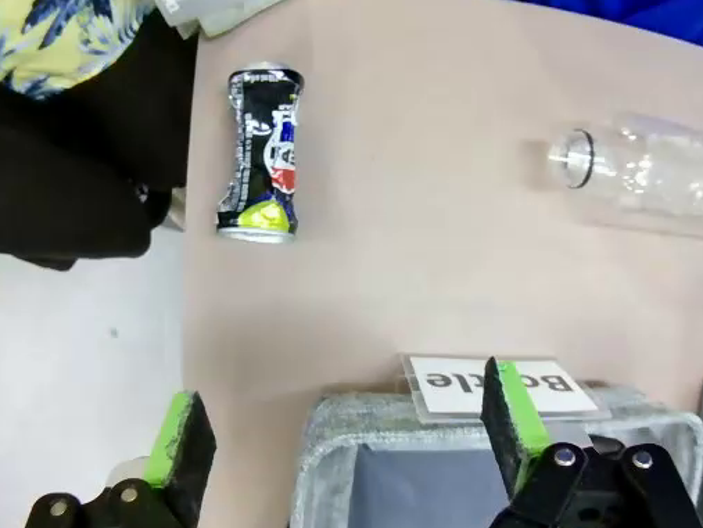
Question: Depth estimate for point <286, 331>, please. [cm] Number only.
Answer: 33.9

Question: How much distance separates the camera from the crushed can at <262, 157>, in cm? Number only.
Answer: 29.4

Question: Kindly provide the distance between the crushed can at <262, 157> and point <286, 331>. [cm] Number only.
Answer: 12.0

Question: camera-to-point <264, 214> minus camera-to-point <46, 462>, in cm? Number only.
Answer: -77.3

